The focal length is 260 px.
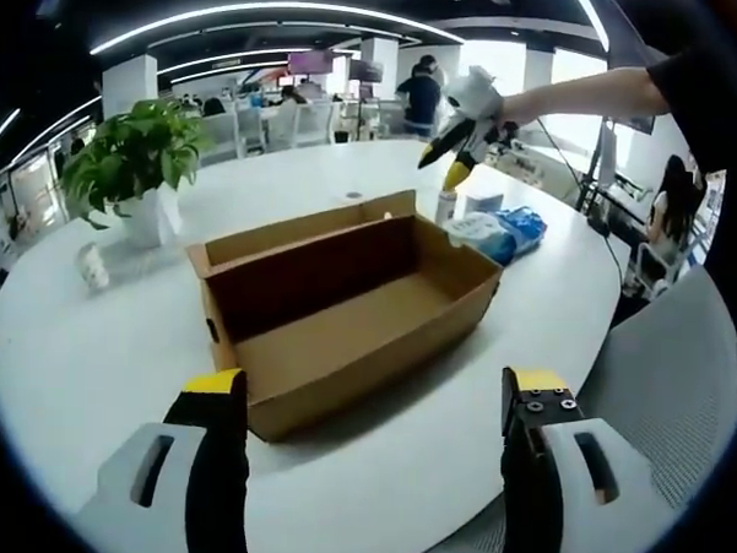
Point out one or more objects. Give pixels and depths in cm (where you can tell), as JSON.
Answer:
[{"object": "potted green plant", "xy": [139, 160]}, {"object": "soft blue-and-white pack", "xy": [494, 233], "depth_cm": 37.4}, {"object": "brown cardboard shoe box", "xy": [335, 313], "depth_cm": 32.4}, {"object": "small cup", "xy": [90, 266]}, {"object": "table", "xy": [114, 343]}]

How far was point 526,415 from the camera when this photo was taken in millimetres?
67

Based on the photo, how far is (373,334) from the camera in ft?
0.995

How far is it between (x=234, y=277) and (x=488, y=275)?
0.286 metres

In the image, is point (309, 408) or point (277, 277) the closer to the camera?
point (309, 408)

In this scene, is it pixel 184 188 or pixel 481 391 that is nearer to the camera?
pixel 481 391

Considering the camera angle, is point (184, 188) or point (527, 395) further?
point (184, 188)

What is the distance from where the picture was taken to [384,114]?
264.3 centimetres

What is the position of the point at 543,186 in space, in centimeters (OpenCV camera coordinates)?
(167.3, -82.3, 195.4)

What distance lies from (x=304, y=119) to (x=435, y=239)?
222.4cm

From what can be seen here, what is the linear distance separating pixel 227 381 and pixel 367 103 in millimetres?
4192

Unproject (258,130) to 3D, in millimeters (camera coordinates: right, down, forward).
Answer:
(-1276, -1650, 2444)

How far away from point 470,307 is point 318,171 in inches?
26.29

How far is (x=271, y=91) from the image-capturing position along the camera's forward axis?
14.804ft

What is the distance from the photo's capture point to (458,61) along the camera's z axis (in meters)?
4.007

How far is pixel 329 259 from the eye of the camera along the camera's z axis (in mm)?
312

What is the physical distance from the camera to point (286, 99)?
202.6 centimetres

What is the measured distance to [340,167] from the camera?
2.582ft
